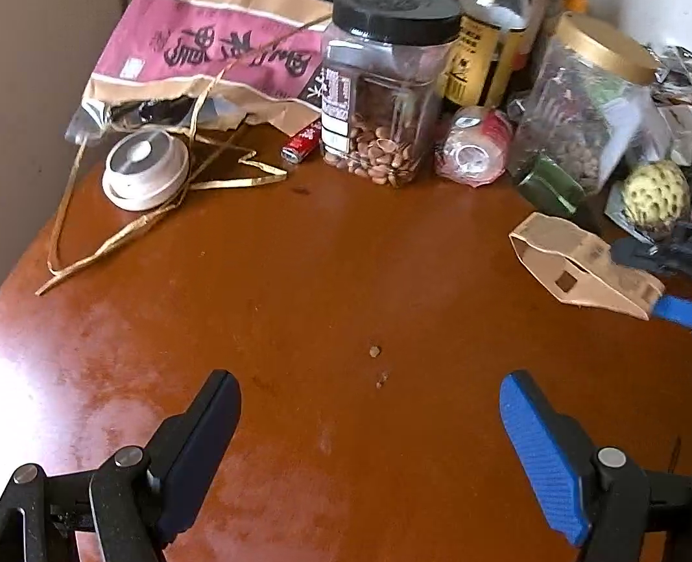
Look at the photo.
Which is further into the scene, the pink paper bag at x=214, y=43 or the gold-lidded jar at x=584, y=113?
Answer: The pink paper bag.
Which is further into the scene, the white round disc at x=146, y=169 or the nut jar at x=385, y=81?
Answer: The white round disc.
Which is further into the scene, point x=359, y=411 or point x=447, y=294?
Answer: Point x=447, y=294.
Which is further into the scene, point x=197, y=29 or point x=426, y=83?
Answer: Point x=197, y=29.
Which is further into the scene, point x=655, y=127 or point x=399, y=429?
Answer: Point x=655, y=127.
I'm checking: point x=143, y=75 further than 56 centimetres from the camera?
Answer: No.
